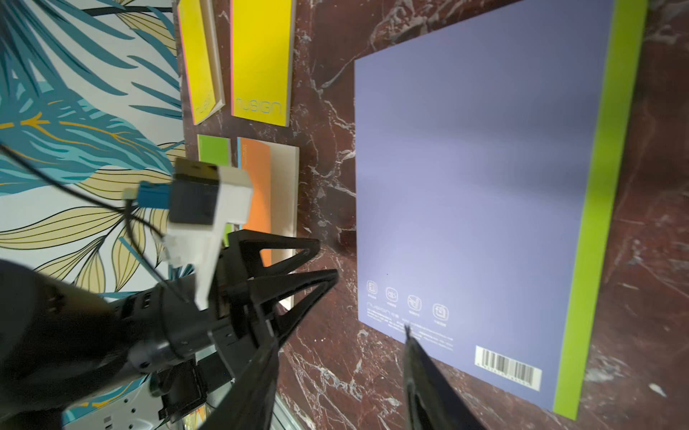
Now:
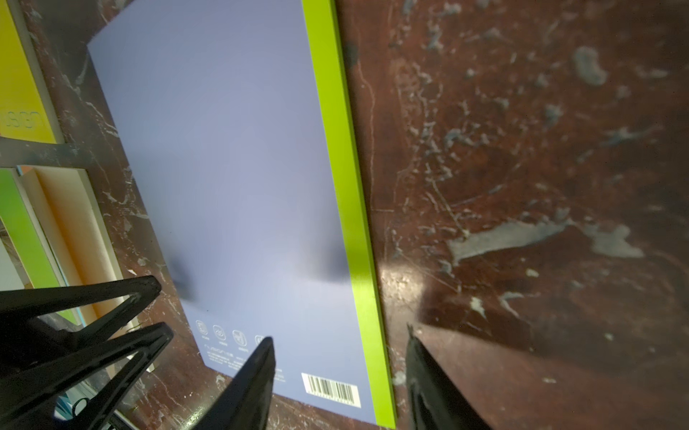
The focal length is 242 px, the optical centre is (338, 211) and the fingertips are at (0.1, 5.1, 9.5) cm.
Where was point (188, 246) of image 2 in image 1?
[384, 224]
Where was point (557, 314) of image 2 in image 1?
out of view
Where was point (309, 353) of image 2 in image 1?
[493, 331]
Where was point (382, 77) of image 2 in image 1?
[671, 114]
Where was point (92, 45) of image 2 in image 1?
[359, 62]
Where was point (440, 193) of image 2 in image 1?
out of view
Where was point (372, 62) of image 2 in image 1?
[663, 101]
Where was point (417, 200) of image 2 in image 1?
[679, 219]
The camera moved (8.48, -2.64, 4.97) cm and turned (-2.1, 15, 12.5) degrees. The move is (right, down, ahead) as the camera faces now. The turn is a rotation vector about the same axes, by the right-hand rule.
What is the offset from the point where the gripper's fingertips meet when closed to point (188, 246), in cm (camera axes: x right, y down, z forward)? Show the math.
Same point in image 1: (384, 224)
Lens distortion: small
Without the rotation = (384, 224) rotated by (2.1, -15, -12.5) degrees = (321, 212)
Shift in x = 321 − 188 = 133 px
Pixels from centre = 321 − 338 = -17 px
Depth = (focal length × move right − pixels from centre × move ahead) ÷ shift = (242 × 8.48 − (-17) × 4.97) ÷ 133 = (2052.16 − (-84.49)) ÷ 133 = 2136.65 ÷ 133 = 16.1 cm
Right of the camera = (x − centre x) × depth ÷ focal length = (188 − 338) × 16.1 ÷ 242 = -10.0 cm
Down from the camera = (y − centre y) × depth ÷ focal length = (246 − 211) × 16.1 ÷ 242 = 2.3 cm
From the fingertips = (right, down, depth) − fingertips = (-10.0, 2.3, 16.1) − (0.1, 5.1, 9.5) = (-10.1, -2.8, 6.6) cm
Would the fingertips close on that exact spot? no
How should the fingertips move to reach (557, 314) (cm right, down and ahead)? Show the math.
Same point in image 1: out of view, so can't triangulate
Estimated depth ≈ 8.2 cm
Right of the camera ≈ 7.4 cm
Down from the camera ≈ 3.3 cm
From the fingertips = (right, down, depth) − fingertips = (7.4, 3.3, 8.2) − (0.1, 5.1, 9.5) = (7.3, -1.8, -1.3) cm
Would the fingertips close on that exact spot? no
